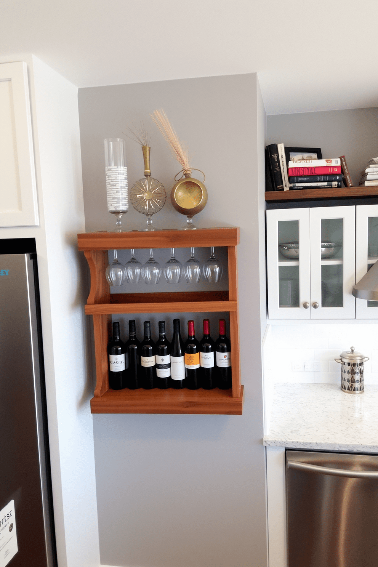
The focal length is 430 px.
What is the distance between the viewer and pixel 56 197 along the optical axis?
1648 mm

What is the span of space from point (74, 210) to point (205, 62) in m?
0.78

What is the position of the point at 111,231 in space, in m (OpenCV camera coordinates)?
(-0.31, -0.21, 1.73)

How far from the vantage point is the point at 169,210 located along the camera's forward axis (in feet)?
6.08

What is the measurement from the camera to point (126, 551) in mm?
1990

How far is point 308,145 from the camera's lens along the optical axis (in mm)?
2416

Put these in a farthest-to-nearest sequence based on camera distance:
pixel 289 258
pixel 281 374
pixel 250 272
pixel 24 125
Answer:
pixel 281 374 → pixel 289 258 → pixel 250 272 → pixel 24 125

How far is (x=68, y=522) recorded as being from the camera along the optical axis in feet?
5.52

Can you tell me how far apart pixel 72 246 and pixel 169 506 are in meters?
1.24

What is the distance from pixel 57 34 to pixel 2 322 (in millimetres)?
971

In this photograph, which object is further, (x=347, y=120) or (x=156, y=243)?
(x=347, y=120)

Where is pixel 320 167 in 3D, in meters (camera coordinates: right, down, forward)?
(0.67, -0.59, 2.20)

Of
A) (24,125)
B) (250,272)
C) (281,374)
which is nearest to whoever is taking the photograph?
(24,125)

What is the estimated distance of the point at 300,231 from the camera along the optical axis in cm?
222

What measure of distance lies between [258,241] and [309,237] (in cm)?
52

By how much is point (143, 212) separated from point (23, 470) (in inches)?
42.3

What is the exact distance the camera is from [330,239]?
7.27 ft

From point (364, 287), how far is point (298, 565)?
1290 mm

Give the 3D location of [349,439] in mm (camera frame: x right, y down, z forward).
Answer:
(708, 686, 1891)

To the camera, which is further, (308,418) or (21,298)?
(308,418)

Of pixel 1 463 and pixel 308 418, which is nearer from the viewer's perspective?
pixel 1 463

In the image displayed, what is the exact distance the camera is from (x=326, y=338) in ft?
8.55

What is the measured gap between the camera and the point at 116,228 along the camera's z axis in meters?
1.79
